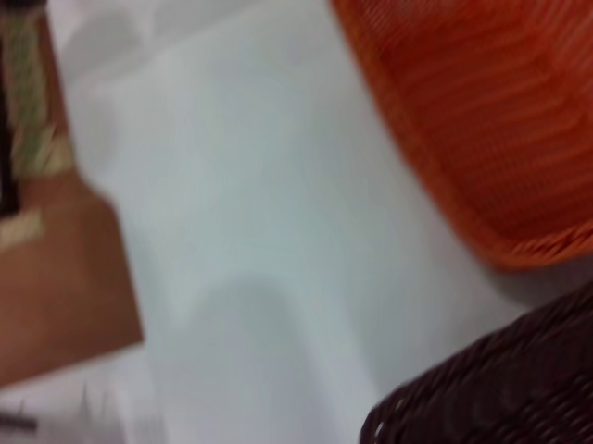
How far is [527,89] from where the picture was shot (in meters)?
0.472

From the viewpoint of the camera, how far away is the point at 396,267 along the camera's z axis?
1.389 ft

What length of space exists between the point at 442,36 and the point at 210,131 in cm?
22.4

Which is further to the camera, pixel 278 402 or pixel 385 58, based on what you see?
pixel 385 58

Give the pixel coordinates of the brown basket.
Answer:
(500, 388)

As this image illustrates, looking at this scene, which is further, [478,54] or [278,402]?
[478,54]

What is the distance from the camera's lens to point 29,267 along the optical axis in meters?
1.397

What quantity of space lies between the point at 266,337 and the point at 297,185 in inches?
5.08

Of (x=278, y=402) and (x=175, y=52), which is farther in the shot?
(x=175, y=52)

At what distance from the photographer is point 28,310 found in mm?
1353

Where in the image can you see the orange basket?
[482,111]

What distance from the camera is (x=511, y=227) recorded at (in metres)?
0.421

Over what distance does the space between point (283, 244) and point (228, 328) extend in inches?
3.06

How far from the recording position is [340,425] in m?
0.378

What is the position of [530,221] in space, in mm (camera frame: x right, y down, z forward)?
(169, -1, 421)

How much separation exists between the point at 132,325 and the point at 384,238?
1.013 metres

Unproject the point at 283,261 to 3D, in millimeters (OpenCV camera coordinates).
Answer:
(-15, 30, 435)

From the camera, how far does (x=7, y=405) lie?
93.4 cm

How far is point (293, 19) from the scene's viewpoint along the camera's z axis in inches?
21.50
